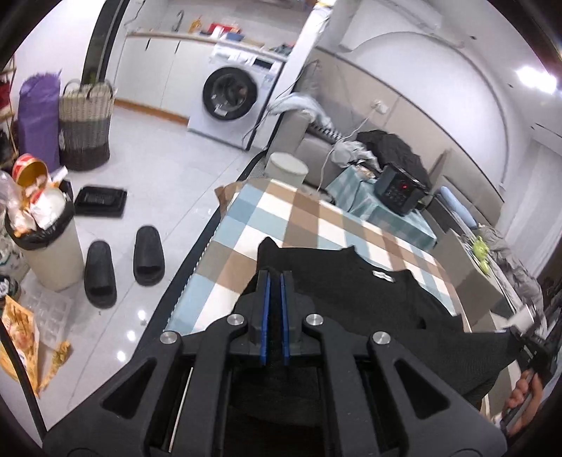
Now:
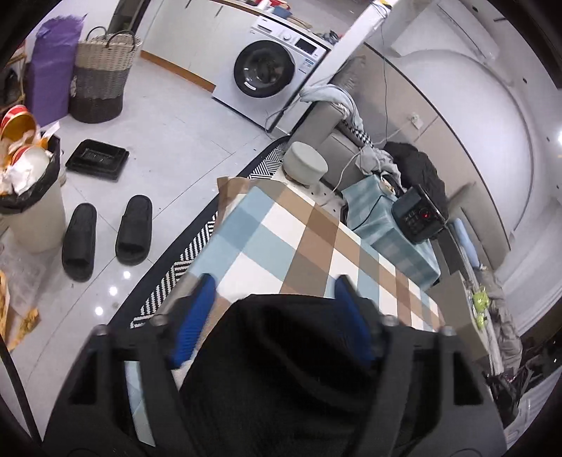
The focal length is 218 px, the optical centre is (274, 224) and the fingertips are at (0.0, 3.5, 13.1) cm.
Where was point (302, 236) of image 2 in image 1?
[291, 212]
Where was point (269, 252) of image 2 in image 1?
[267, 223]
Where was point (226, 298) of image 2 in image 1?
[242, 253]
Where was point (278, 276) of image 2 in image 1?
[278, 238]
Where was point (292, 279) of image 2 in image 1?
[289, 239]
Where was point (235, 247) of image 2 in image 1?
[242, 222]
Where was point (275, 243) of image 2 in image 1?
[271, 217]
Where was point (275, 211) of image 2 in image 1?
[266, 197]
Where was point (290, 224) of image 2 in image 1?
[280, 205]
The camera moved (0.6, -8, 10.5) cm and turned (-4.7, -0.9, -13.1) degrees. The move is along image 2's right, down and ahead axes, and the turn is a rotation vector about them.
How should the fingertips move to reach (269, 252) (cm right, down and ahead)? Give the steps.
Match in image 1: (267, 223)
Lens distortion: small
Without the rotation = (267, 223) rotated by (4.7, 0.9, 13.1) degrees = (273, 204)
Shift in y = 204 - 252 = -48 px
Pixels from centre = 204 - 224 = -20 px
Depth = (focal length * move down - pixels from centre * move ahead) / shift = (218 * (-8) - (-20) * 10.5) / (-48) = (-1744 - (-210)) / (-48) = -1534 / (-48) = 32.0 cm
Right of the camera = (x - centre x) * depth / focal length = (269 - 274) * 32.0 / 218 = -0.7 cm
Down from the camera = (y - centre y) * depth / focal length = (252 - 224) * 32.0 / 218 = 4.1 cm
Offset = (right, down, depth) - fingertips = (-0.7, 4.1, 32.0) - (0.0, 3.5, 13.1) = (-0.7, 0.6, 18.9) cm
Between the fingers? no
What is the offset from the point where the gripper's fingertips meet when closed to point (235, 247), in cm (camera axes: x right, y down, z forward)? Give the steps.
Match in image 1: (242, 222)
Lens distortion: small
Without the rotation = (242, 222) rotated by (4.7, 0.9, 13.1) degrees = (249, 197)
Shift in y = 197 - 247 = -50 px
Pixels from centre = 197 - 224 = -27 px
Depth = (focal length * move down - pixels from centre * move ahead) / shift = (218 * (-8) - (-27) * 10.5) / (-50) = (-1744 - (-283.5)) / (-50) = -1460.5 / (-50) = 29.2 cm
Right of the camera = (x - centre x) * depth / focal length = (235 - 274) * 29.2 / 218 = -5.2 cm
Down from the camera = (y - centre y) * depth / focal length = (247 - 224) * 29.2 / 218 = 3.1 cm
Offset = (right, down, depth) - fingertips = (-5.2, 3.1, 29.2) - (0.0, 3.5, 13.1) = (-5.2, -0.4, 16.1) cm
Between the fingers? no
